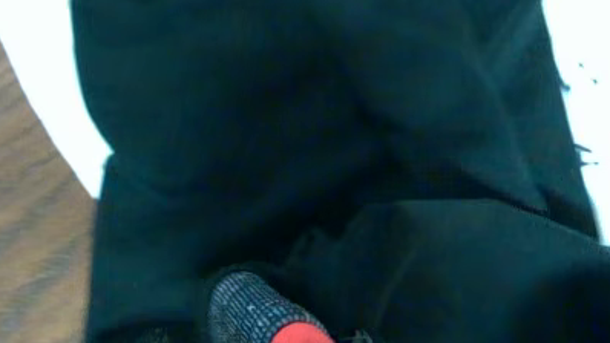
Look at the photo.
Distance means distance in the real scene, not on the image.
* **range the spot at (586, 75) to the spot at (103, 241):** 18.1 centimetres
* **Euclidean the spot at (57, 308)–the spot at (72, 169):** 5.0 centimetres
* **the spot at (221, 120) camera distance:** 16.3 centimetres
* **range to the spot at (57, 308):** 16.6 centimetres
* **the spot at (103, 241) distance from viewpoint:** 16.1 centimetres
